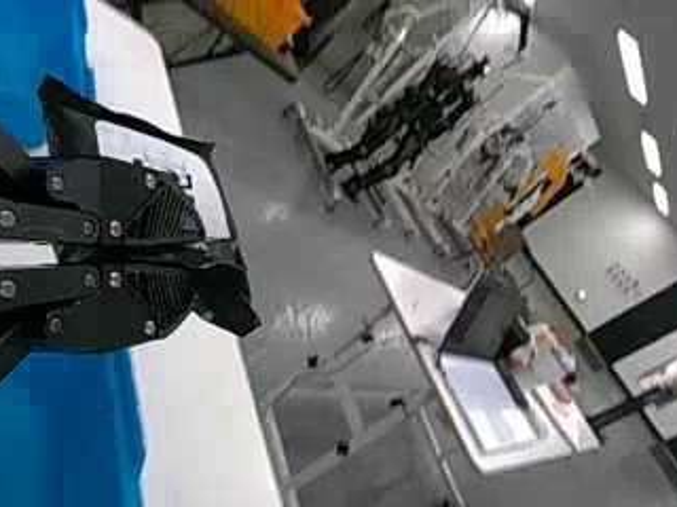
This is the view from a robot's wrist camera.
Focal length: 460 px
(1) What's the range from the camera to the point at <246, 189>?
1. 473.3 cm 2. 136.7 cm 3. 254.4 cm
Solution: 3.
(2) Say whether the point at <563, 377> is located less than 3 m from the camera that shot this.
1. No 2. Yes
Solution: 2.
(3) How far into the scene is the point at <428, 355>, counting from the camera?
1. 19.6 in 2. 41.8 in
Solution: 2.
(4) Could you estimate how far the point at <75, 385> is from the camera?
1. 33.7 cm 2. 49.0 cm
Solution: 1.
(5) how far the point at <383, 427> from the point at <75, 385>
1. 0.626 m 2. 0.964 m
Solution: 2.
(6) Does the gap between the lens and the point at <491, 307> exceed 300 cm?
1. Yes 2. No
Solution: 2.
